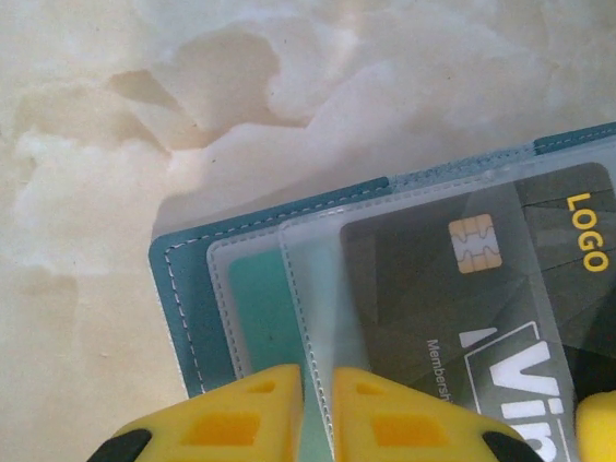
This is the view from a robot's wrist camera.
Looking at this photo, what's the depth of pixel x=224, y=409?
7.1 cm

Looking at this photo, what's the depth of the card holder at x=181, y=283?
9.3 cm

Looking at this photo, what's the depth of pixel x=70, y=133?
9.2 cm

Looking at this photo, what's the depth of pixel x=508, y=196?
9.2 cm

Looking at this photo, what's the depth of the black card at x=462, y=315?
9.2 cm

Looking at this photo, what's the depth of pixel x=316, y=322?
9.3 cm

